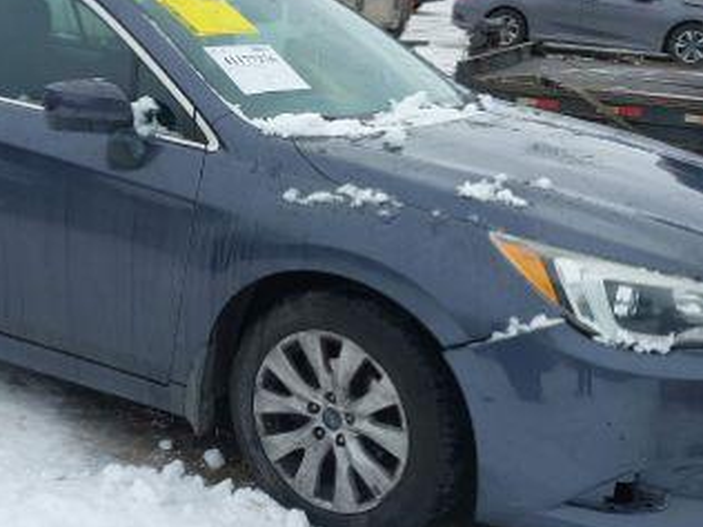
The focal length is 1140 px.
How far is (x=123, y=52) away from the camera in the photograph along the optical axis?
3581 mm

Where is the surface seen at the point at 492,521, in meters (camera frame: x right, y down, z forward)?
(0.38, 0.69, 3.13)

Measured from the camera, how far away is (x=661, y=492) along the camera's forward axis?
3026 mm

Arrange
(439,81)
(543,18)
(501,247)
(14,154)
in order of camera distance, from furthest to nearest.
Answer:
(543,18), (439,81), (14,154), (501,247)

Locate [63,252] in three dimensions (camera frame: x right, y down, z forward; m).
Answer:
(-0.93, -0.04, 3.61)

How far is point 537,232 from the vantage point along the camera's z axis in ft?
10.0

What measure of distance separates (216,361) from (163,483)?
422 mm

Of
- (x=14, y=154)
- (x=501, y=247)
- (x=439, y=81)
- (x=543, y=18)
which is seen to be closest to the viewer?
(x=501, y=247)

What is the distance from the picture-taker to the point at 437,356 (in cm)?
313

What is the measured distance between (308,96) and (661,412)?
4.97ft

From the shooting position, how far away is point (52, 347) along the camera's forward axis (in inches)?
147

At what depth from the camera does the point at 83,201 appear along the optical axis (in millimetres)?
3546

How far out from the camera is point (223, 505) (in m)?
3.42

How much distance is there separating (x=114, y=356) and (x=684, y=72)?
8.42m

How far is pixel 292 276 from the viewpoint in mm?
3335

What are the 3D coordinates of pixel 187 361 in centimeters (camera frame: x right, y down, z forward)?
(-50, 30, 348)

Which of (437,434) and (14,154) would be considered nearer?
(437,434)

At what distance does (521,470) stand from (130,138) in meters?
1.51

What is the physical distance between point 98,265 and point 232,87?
0.70m

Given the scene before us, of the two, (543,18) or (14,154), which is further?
(543,18)

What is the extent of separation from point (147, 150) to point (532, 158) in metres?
1.18

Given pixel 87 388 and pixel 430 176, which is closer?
pixel 430 176

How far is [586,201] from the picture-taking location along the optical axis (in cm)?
325
